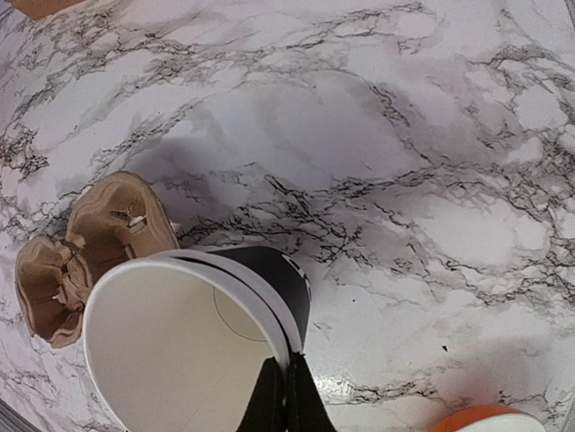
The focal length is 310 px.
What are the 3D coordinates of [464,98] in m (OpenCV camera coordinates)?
(0.140, -0.088, 0.197)

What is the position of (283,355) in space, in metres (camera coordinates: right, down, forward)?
(0.001, 0.042, 0.086)

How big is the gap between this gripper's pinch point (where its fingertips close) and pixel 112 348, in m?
0.075

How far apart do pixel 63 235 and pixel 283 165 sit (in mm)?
238

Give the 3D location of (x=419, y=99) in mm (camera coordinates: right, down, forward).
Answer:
(103, -85, 205)

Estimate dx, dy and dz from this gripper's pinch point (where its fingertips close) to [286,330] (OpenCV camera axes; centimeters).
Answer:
(0.1, -1.4, 0.2)

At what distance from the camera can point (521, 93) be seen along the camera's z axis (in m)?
0.186

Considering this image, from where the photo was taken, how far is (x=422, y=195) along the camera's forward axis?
20.3 centimetres

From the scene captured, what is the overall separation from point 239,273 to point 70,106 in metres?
0.306

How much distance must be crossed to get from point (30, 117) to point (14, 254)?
17.3cm

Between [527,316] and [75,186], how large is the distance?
0.423m

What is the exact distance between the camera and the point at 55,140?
0.276 meters

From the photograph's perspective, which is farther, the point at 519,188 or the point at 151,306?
the point at 519,188

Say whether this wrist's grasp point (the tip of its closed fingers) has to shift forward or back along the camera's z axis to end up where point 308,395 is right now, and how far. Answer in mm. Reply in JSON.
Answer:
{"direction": "back", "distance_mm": 23}

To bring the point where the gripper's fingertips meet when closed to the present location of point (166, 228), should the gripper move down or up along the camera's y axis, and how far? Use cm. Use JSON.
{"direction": "up", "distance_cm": 4.2}

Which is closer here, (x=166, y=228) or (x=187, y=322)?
(x=187, y=322)

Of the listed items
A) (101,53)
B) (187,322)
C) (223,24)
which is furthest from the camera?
(101,53)

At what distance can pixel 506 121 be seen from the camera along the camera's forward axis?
19.0cm

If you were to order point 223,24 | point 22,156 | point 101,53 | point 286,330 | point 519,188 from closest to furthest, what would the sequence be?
point 286,330
point 519,188
point 223,24
point 101,53
point 22,156

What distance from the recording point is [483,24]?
193mm

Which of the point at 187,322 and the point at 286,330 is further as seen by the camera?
the point at 187,322

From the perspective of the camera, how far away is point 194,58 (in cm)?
24.3

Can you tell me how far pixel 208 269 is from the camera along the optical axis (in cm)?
9.9

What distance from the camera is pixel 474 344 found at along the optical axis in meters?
0.189

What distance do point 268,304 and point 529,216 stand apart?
0.704 ft

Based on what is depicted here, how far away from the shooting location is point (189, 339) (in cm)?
14.9

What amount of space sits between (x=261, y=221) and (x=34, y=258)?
8.63 inches
